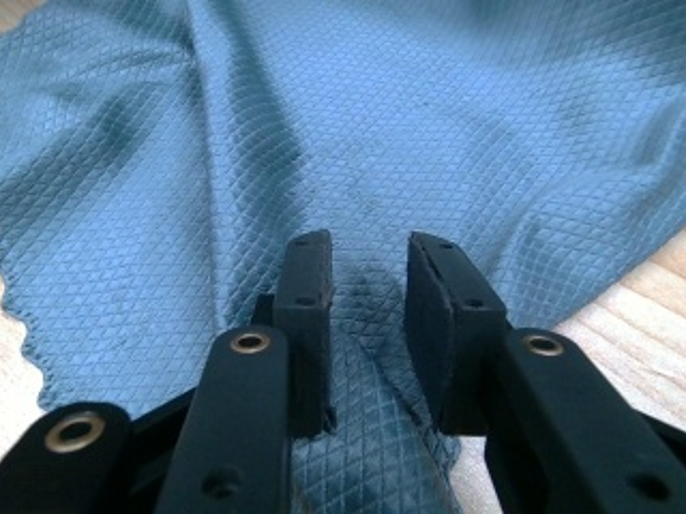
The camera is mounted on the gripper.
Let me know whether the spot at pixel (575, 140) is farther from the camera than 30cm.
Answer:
No.
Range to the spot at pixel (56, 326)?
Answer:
10.9cm.
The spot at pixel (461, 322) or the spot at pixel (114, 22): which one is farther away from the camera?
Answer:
The spot at pixel (114, 22).
